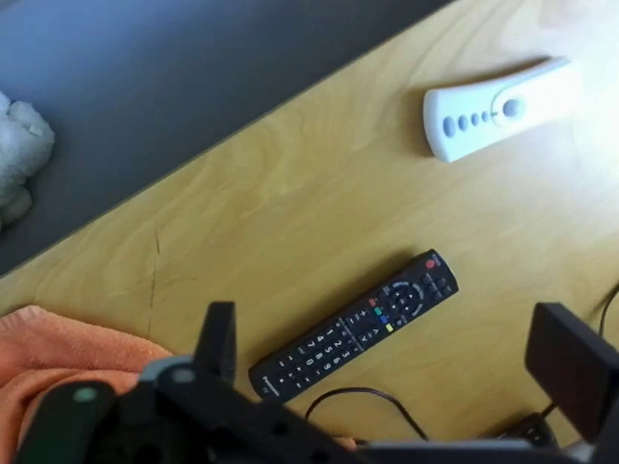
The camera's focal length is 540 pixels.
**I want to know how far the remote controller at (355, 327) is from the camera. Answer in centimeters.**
50.2 centimeters

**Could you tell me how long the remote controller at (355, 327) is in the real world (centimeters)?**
21.1 centimeters

